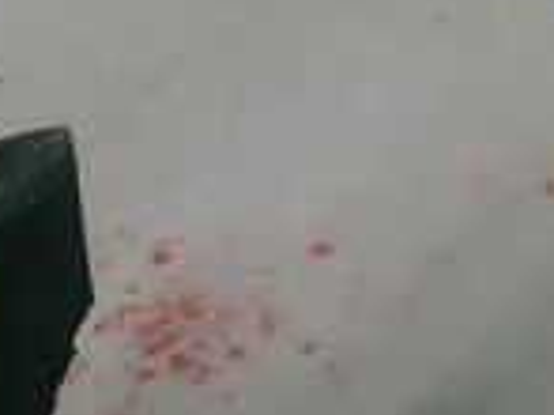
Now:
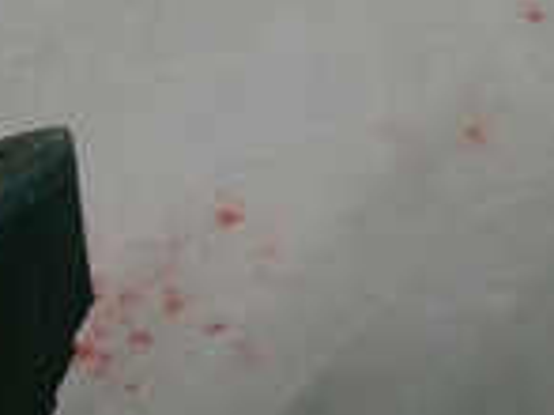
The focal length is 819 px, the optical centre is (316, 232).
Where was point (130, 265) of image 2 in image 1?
[228, 287]
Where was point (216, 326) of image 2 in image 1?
[308, 346]
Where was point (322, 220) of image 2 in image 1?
[408, 257]
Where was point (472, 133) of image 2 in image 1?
[550, 187]
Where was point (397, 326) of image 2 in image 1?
[477, 356]
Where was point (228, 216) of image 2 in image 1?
[320, 248]
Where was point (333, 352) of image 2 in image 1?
[417, 377]
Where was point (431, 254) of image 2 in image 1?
[510, 293]
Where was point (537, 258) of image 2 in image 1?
out of view
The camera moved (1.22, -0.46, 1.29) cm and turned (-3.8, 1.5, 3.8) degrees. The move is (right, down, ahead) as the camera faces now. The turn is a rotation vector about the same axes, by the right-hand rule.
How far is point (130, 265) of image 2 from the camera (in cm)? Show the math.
In image 1: (228, 287)
Lens distortion: small
Without the rotation = (228, 287) rotated by (3.8, -1.5, -3.8) degrees = (209, 239)
Disparity in x = 209 − 130 = 79 px
Pixels from centre = 209 − 316 = -107 px
Depth = (focal length × move right − pixels from centre × move ahead) / disparity = (819 × 1.22 − (-107) × 1.29) / 79 = (999.18 − (-138.03)) / 79 = 1137.21 / 79 = 14.4 cm
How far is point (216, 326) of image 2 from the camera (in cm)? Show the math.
In image 1: (308, 346)
Lens distortion: small
Without the rotation = (308, 346) rotated by (3.8, -1.5, -3.8) degrees = (292, 292)
Disparity in x = 292 − 216 = 76 px
Pixels from centre = 292 − 316 = -24 px
Depth = (focal length × move right − pixels from centre × move ahead) / disparity = (819 × 1.22 − (-24) × 1.29) / 76 = (999.18 − (-30.96)) / 76 = 1030.14 / 76 = 13.6 cm
